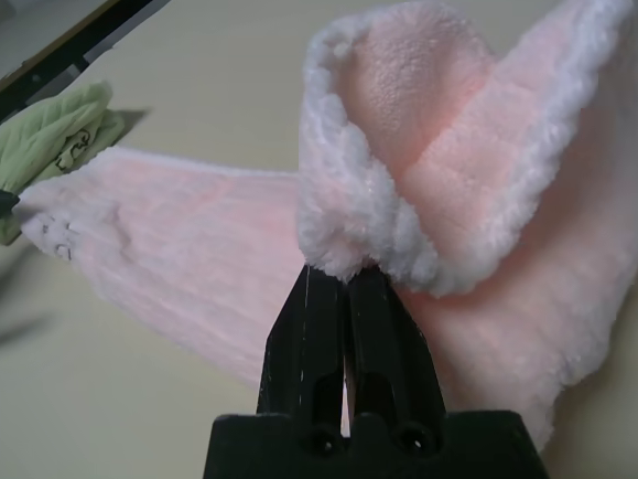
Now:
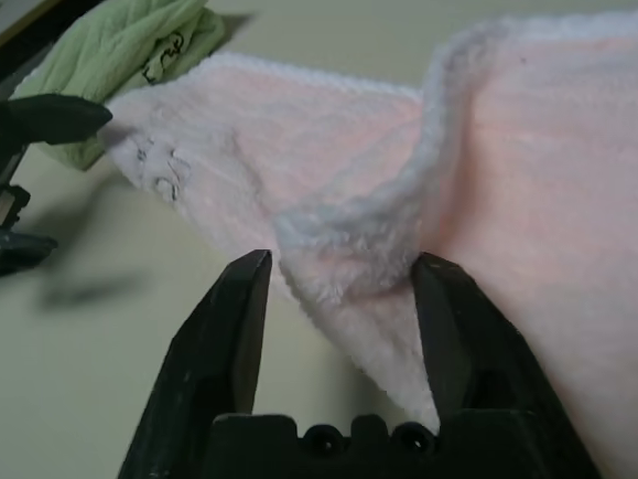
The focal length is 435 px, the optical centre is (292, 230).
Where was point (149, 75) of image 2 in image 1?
[61, 165]
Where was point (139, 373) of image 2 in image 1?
[40, 383]
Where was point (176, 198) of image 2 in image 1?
[71, 258]
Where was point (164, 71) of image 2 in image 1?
[75, 160]
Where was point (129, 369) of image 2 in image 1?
[33, 382]
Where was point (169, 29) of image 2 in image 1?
[76, 128]
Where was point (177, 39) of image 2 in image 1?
[85, 135]
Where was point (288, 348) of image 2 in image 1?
[139, 347]
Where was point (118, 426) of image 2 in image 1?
[22, 420]
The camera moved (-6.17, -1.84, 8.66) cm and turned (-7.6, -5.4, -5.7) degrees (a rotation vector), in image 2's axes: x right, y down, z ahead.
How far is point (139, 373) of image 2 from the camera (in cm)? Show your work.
In image 1: (40, 383)
Lens distortion: small
Corrected for the turn = (40, 383) rotated by (7.6, 5.4, 5.7) degrees = (89, 294)
Parallax in y = 294 - 373 = -79 px
Pixels from centre = 294 - 230 = 64 px
Depth = (focal length * move down - pixels from centre * move ahead) / parallax = (435 * (-1.84) - 64 * 8.66) / (-79) = (-800.4 - 554.24) / (-79) = -1354.64 / (-79) = 17.1 cm
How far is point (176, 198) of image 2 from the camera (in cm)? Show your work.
In image 1: (71, 258)
Lens distortion: small
Corrected for the turn = (71, 258) rotated by (7.6, 5.4, 5.7) degrees = (121, 181)
Parallax in x = 121 - 176 = -55 px
Pixels from centre = 121 - 292 = -171 px
Depth = (focal length * move right - pixels from centre * move ahead) / parallax = (435 * (-6.17) - (-171) * 8.66) / (-55) = (-2683.95 - (-1480.86)) / (-55) = -1203.09 / (-55) = 21.9 cm
